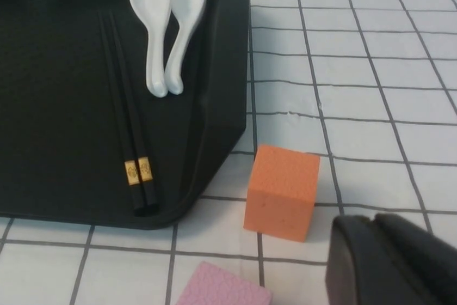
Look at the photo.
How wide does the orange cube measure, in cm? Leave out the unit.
3.5
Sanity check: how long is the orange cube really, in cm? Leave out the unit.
5.0
